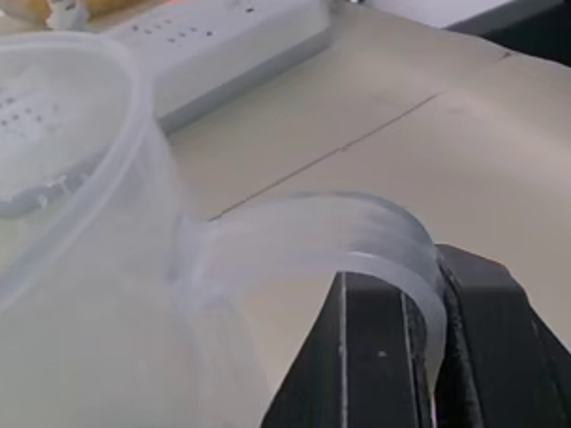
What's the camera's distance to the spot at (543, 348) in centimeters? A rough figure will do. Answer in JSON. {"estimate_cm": 7}
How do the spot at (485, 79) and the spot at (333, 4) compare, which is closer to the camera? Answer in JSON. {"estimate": "spot at (485, 79)"}
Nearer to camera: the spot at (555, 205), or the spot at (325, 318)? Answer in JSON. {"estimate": "spot at (325, 318)"}
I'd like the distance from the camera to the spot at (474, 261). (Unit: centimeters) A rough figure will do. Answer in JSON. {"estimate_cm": 8}
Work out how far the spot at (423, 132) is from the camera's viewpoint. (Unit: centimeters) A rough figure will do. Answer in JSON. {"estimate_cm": 30}
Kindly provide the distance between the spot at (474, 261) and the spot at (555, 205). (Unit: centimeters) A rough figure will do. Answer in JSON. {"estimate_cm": 17}
